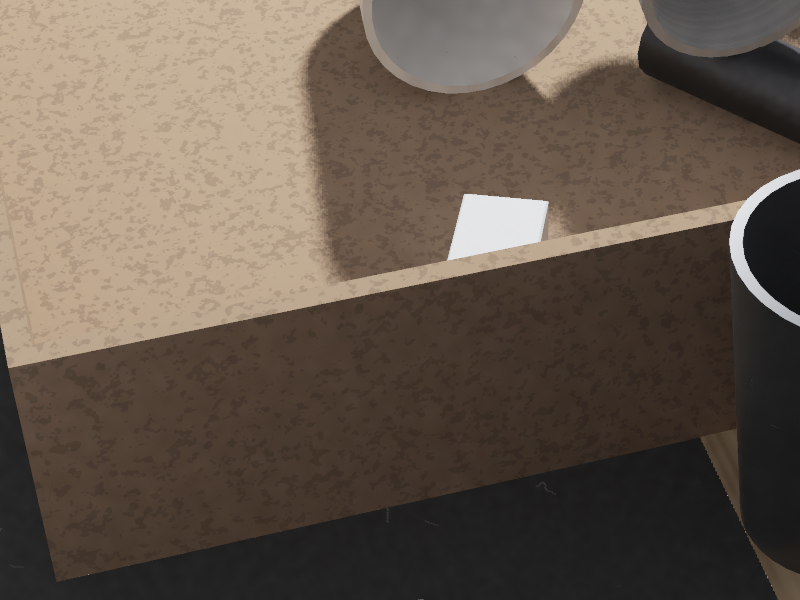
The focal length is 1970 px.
the spot at (x=433, y=250) behind the spot at (x=359, y=433) (depth): 9.3 centimeters
range to the spot at (x=621, y=101): 64.0 centimeters
the spot at (x=135, y=50) z distance from camera: 67.1 centimeters
viewer distance to the spot at (x=256, y=283): 57.9 centimeters
the spot at (x=376, y=81) depth from viewpoint: 65.3 centimeters
camera range to the spot at (x=486, y=314): 48.0 centimeters
